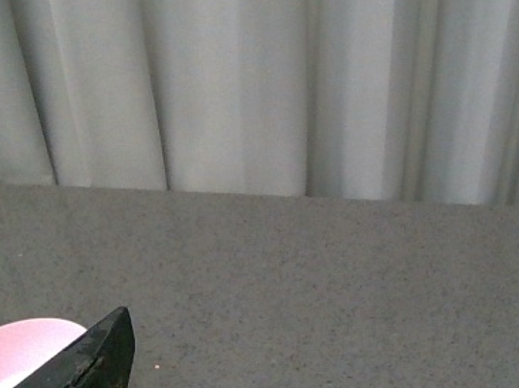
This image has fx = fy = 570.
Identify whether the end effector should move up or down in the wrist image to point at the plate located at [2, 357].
Down.
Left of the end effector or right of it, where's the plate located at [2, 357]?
Left.
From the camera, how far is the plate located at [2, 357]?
0.434 m.
